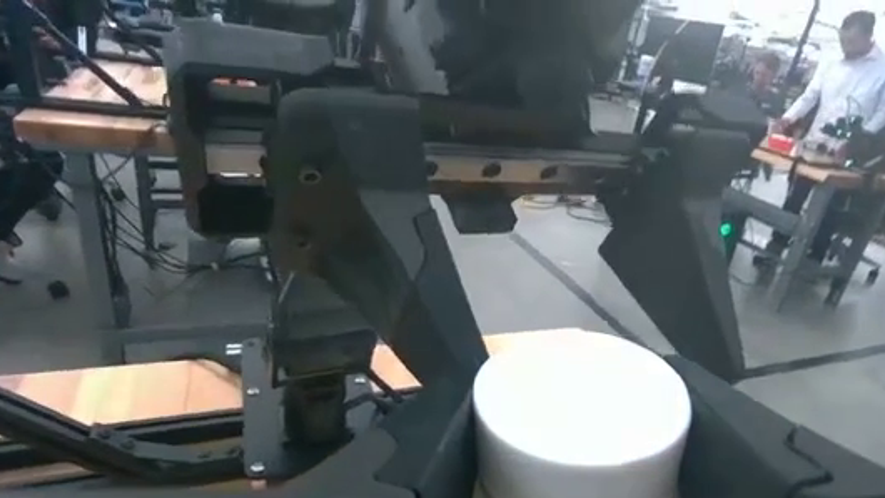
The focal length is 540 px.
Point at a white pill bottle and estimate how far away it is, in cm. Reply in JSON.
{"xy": [583, 410], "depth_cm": 9.1}
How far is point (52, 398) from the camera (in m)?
0.515
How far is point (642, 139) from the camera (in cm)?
19.8
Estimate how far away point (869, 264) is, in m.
3.774
